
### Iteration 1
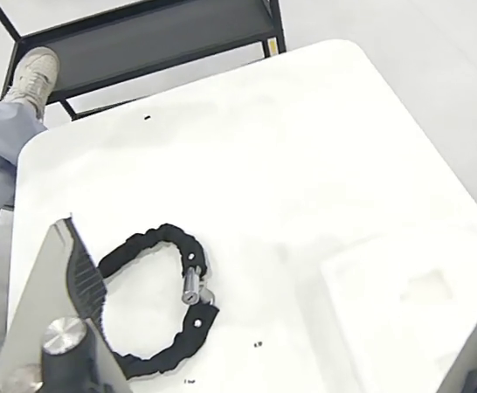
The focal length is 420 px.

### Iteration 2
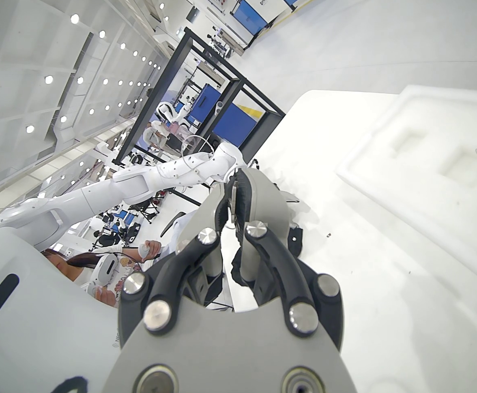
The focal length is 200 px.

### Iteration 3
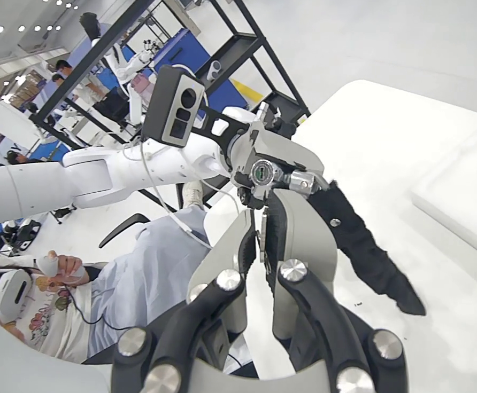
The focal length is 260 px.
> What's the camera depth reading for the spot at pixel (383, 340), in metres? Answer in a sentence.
Its depth is about 0.062 m.
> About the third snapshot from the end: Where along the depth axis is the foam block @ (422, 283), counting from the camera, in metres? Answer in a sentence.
The foam block @ (422, 283) sits about 0.425 m away.
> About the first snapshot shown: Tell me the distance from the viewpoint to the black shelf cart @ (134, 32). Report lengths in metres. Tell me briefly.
Looks like 1.254 m.
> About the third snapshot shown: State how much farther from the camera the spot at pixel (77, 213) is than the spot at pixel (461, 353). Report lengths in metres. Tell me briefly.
3.198 m farther.
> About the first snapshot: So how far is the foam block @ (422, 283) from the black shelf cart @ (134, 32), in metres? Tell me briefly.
~1.123 m
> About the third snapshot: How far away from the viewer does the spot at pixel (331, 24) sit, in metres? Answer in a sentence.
I'd estimate 2.377 m.
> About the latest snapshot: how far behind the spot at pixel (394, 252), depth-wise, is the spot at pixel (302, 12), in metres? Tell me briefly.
2.624 m more distance.
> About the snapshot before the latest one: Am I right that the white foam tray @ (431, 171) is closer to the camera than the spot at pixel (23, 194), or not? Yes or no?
Yes
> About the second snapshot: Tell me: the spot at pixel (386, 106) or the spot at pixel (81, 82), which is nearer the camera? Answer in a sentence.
It's the spot at pixel (386, 106).
